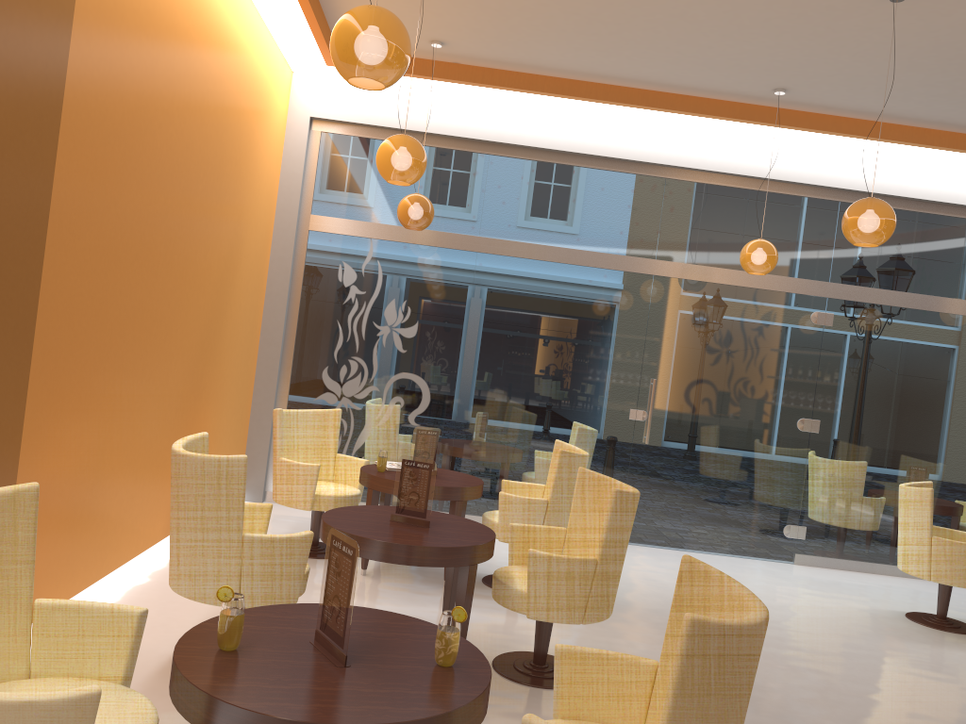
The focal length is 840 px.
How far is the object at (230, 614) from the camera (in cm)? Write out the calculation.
Endpoints: (228, 585), (229, 651)
Real span ≈ 17.8 cm
Apparent span = sqrt((229 - 228)^2 + (651 - 585)^2) = 66 px
Depth = focal length * real span / apparent span = 840 * 17.8 / 66 = 226.5 cm
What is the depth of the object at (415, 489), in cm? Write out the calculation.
Endpoints: (417, 461), (409, 524)
Real span ≈ 32.1 cm
Apparent span = sqrt((417 - 409)^2 + (524 - 461)^2) = 64 px
Depth = focal length * real span / apparent span = 840 * 32.1 / 64 = 421.3 cm
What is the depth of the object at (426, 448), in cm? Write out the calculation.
Endpoints: (439, 428), (435, 471)
Real span ≈ 30.1 cm
Apparent span = sqrt((439 - 435)^2 + (471 - 428)^2) = 43 px
Depth = focal length * real span / apparent span = 840 * 30.1 / 43 = 588.0 cm
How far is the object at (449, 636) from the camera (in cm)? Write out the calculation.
Endpoints: (457, 605), (441, 666)
Real span ≈ 17.7 cm
Apparent span = sqrt((457 - 441)^2 + (666 - 605)^2) = 63 px
Depth = focal length * real span / apparent span = 840 * 17.7 / 63 = 236.0 cm
